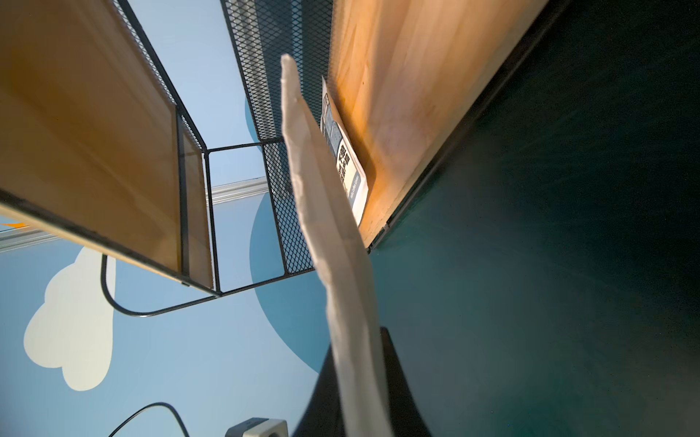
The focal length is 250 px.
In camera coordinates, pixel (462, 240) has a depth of 13 cm.
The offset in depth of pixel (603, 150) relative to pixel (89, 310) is -49 cm.
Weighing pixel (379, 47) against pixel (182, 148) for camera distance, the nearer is pixel (379, 47).
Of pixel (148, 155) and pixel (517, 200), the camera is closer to pixel (517, 200).
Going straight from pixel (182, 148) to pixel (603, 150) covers 27 cm.
